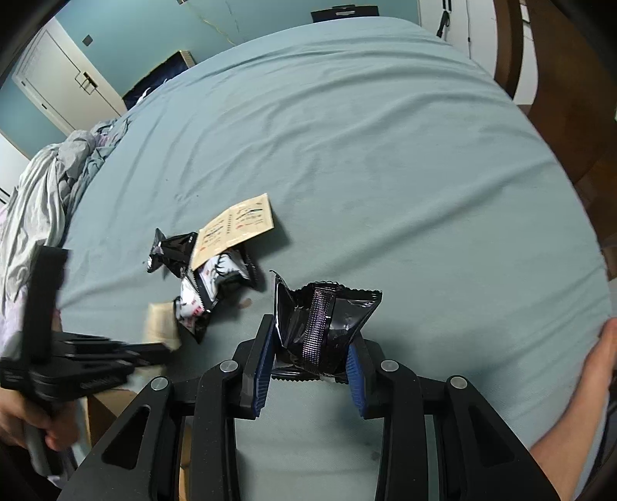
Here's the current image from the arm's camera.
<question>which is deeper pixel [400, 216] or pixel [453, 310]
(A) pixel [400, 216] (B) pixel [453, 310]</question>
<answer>(A)</answer>
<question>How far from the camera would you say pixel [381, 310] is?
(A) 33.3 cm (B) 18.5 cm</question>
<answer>(B)</answer>
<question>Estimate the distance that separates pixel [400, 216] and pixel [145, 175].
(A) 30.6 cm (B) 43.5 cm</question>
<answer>(B)</answer>
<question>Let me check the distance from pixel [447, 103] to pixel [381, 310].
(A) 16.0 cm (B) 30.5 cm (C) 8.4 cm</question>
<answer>(B)</answer>
